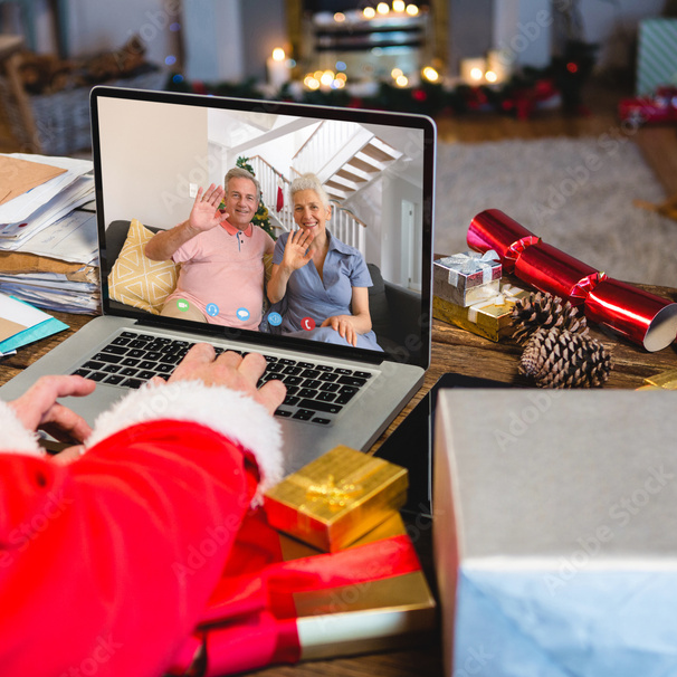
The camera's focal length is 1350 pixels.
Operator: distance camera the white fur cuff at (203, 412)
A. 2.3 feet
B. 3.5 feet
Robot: B. 3.5 feet
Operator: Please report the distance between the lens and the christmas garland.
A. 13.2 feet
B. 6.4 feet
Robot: A. 13.2 feet
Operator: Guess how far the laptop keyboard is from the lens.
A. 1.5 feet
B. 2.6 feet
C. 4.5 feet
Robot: C. 4.5 feet
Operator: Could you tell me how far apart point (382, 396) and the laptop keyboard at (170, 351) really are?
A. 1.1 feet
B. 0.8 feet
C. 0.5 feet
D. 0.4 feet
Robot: B. 0.8 feet
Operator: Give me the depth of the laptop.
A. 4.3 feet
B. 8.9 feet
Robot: A. 4.3 feet
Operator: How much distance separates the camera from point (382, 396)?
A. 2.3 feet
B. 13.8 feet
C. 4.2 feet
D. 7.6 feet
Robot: C. 4.2 feet
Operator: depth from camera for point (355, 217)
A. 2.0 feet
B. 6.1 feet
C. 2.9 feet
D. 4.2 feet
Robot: D. 4.2 feet
